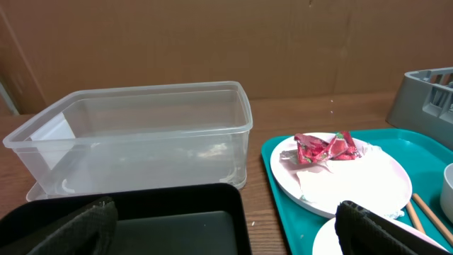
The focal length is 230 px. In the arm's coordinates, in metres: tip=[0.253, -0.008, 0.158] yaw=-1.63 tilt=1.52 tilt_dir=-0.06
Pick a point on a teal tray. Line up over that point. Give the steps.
Teal tray: pixel (422, 155)
Where the gripper would land: below the picture
Gap right in the picture ≈ 0.324 m
Gap up in the picture ≈ 0.248 m
Picture right, in the arm's axes = (cos(yaw), sin(yaw)) = (cos(-1.63), sin(-1.63)) = (-0.059, -0.998)
Picture up, in the arm's axes = (-sin(yaw), cos(yaw)) = (0.998, -0.059)
Move = gap right × picture right + gap up × picture up = 0.324 × (-0.059, -0.998) + 0.248 × (0.998, -0.059) = (0.228, -0.338) m
Goal = tip + move = (0.253, -0.008) + (0.228, -0.338) = (0.481, -0.346) m
Length of the move = √(0.228² + (-0.338)²) = 0.408 m
Already lined up (within 0.02 m)? 0.408 ≥ 0.02, so no
